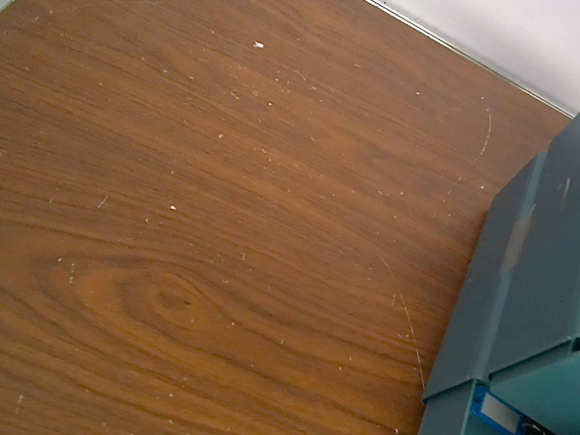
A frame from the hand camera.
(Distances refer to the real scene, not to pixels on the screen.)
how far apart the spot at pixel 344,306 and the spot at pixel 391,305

38 millimeters

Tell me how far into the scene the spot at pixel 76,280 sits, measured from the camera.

273 millimeters

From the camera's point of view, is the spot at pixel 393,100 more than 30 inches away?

No

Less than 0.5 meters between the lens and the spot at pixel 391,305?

Yes

